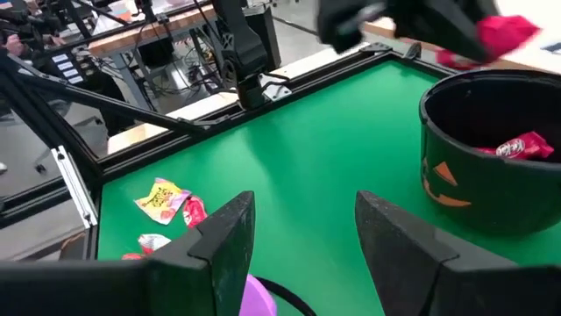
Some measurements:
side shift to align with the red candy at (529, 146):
right 29.4cm
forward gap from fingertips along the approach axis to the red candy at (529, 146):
23.2cm
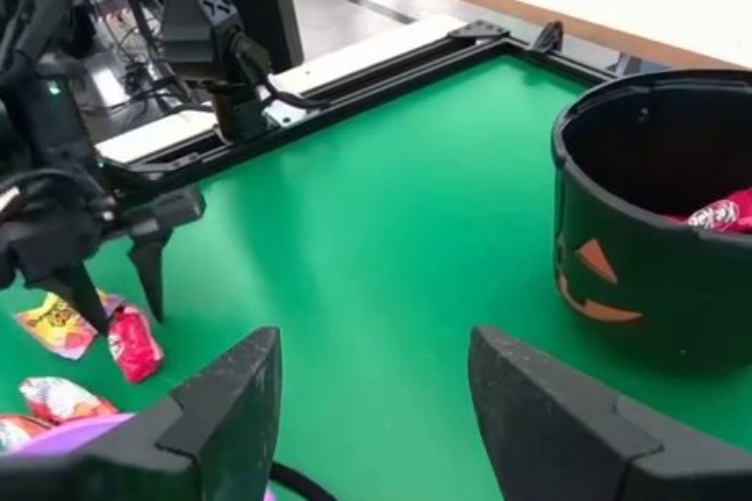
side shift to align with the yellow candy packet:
left 24.9cm
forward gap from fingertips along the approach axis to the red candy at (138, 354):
26.4cm
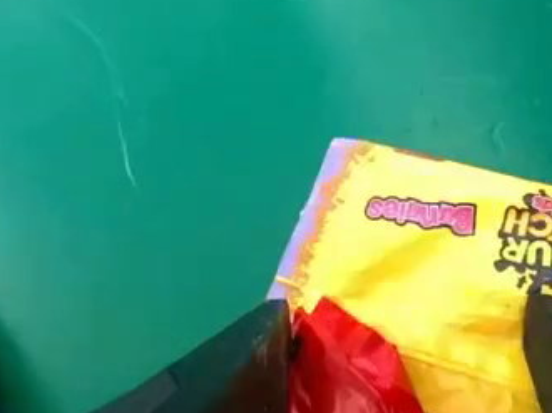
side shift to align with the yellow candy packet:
right 0.5cm
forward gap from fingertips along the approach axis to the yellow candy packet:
0.9cm
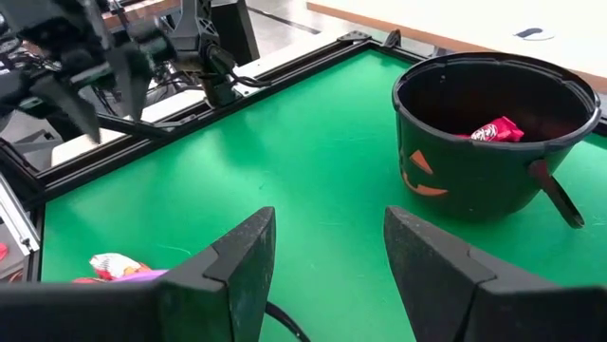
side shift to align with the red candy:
right 22.9cm
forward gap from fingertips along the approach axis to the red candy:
26.7cm
